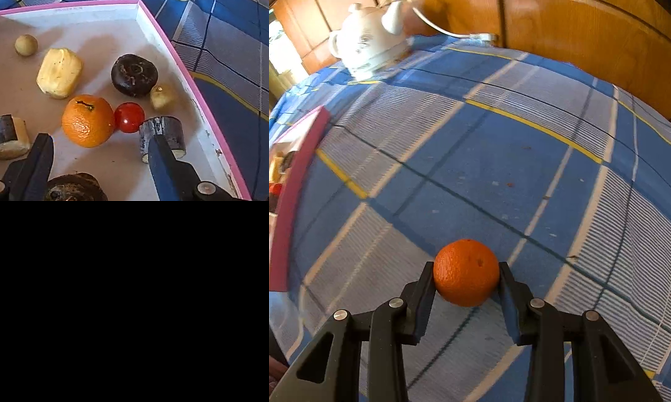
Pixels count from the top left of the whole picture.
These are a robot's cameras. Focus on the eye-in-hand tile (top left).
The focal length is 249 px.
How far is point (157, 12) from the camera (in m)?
0.34
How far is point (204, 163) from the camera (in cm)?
19.1
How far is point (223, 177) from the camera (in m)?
0.17
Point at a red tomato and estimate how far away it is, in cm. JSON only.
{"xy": [129, 117], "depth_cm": 19.4}
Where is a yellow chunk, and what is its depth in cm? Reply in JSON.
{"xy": [60, 72], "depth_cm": 21.5}
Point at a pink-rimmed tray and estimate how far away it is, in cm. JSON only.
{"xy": [195, 94], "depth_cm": 21.0}
